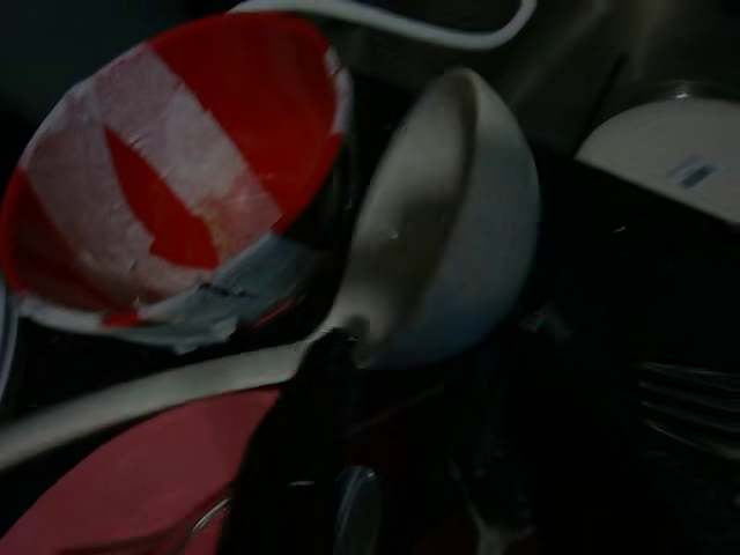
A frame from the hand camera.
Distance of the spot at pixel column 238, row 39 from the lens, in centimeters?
17.9
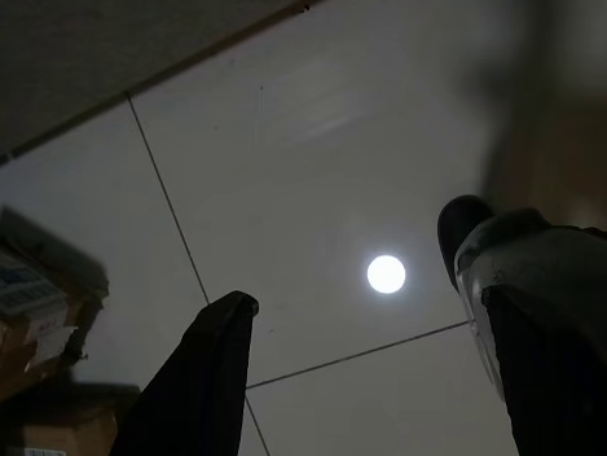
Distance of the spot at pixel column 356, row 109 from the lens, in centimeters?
61.9
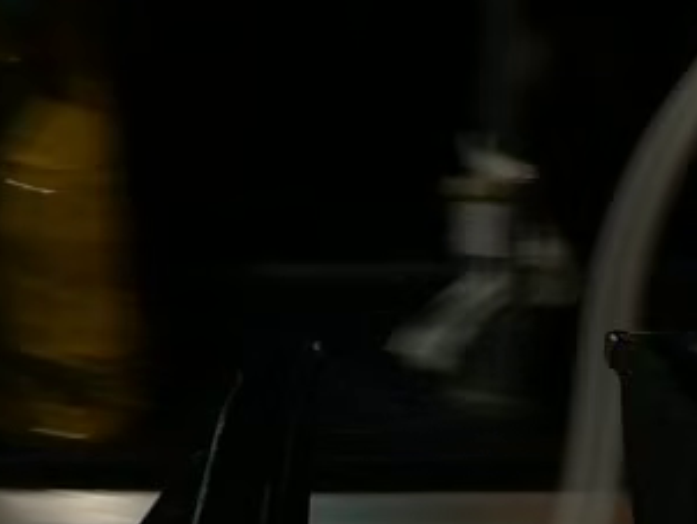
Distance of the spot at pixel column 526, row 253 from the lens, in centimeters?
35.8
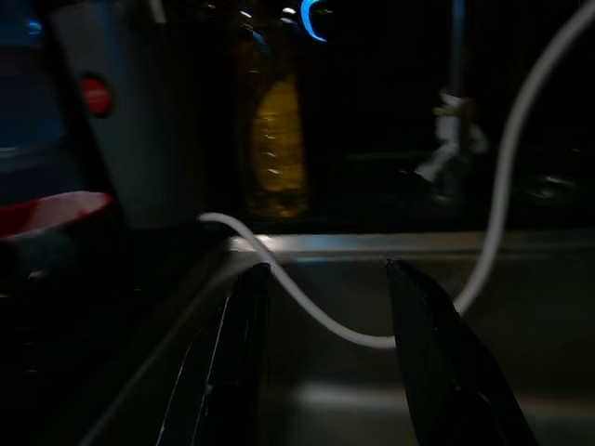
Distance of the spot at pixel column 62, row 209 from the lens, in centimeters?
38.9
